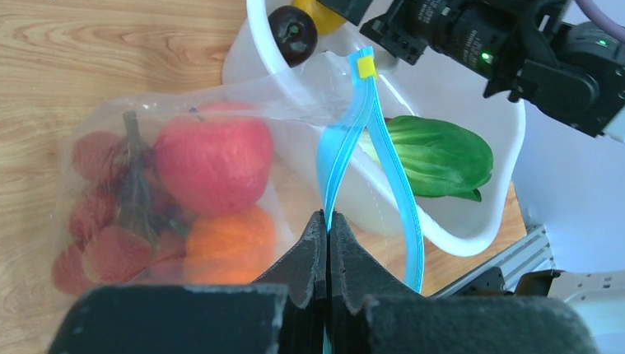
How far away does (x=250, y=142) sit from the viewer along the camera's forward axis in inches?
9.04

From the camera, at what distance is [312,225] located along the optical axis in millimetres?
127

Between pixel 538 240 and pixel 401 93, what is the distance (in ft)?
1.465

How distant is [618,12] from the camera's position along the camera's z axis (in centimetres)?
55.1

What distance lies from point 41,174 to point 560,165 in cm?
79.8

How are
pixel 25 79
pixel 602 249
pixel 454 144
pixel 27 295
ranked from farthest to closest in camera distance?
1. pixel 602 249
2. pixel 454 144
3. pixel 25 79
4. pixel 27 295

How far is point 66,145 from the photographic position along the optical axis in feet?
0.999

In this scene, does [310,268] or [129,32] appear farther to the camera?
[129,32]

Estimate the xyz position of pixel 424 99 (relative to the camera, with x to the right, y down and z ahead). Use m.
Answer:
(0.170, -0.118, 0.530)

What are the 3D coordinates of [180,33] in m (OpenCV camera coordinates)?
(-0.136, -0.149, 0.375)

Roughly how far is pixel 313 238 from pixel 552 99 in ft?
0.802

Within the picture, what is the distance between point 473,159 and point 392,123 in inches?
3.85

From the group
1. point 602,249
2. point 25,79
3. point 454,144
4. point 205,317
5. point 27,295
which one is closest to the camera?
point 205,317

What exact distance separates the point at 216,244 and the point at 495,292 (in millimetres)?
514

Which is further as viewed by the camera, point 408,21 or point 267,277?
point 408,21

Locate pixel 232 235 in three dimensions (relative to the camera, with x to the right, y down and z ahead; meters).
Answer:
(-0.052, 0.038, 0.238)

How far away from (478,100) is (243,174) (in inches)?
15.27

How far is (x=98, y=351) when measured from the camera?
0.031m

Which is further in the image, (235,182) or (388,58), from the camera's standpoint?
(388,58)

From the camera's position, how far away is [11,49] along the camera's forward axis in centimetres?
29.7

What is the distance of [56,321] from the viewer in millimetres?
281

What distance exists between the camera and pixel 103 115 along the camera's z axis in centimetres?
32.1

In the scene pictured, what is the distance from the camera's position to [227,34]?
403 mm
